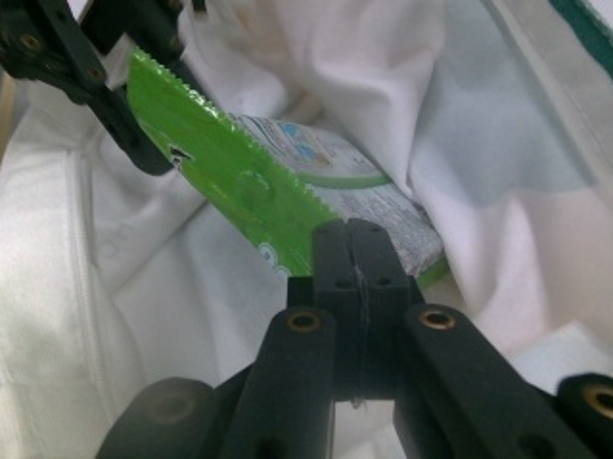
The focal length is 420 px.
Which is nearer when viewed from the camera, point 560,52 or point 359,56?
point 560,52

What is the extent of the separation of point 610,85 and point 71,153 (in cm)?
20.6

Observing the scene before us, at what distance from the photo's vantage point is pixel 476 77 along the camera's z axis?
0.674ft

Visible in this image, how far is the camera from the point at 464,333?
0.067 meters

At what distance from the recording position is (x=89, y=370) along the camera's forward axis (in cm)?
12.9

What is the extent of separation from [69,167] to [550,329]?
20.2cm

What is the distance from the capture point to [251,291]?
0.191 m

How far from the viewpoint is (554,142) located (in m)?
0.171

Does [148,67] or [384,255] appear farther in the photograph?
[148,67]

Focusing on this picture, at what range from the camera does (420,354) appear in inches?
2.55

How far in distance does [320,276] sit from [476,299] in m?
0.112

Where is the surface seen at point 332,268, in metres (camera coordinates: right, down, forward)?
(0.005, 0.008, 0.085)

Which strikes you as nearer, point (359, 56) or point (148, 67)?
point (148, 67)

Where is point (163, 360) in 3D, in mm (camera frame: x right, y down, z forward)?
(-61, 56, 178)

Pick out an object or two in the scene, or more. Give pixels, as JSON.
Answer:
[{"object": "packet", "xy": [230, 173]}]

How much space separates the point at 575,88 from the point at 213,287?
0.164m

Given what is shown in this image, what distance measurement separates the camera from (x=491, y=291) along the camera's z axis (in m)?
0.160

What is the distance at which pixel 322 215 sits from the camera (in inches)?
4.69
